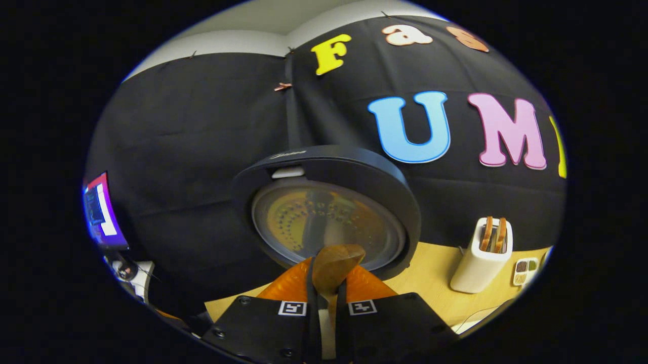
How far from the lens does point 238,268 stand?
0.81 m

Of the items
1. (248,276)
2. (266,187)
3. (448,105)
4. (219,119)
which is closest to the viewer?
(266,187)

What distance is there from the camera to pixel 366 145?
2.044 feet

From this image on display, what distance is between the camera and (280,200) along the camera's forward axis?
0.18m

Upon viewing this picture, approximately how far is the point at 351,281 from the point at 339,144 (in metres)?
0.65

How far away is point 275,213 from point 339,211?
0.08 m

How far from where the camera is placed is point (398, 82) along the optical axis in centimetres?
46.1

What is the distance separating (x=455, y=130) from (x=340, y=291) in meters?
0.66

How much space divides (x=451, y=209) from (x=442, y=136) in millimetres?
335

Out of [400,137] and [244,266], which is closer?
[400,137]

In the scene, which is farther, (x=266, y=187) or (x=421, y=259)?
(x=421, y=259)

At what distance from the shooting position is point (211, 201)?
0.78 meters

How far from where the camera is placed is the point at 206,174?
0.73m

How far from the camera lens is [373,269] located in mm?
204

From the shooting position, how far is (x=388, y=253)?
0.18 meters

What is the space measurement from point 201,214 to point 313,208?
2.938 ft

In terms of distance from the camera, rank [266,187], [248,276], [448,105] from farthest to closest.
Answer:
[248,276]
[448,105]
[266,187]

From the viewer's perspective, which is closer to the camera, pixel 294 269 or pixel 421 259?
pixel 294 269

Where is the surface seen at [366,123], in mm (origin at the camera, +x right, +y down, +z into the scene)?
(165, -282, 591)

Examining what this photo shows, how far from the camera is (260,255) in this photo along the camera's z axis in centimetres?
97.6

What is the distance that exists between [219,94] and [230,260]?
1219 mm

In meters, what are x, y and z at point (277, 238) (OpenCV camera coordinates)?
(-0.072, 0.091, 0.225)

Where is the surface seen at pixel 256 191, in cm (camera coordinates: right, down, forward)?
(-7.4, 0.7, 16.4)
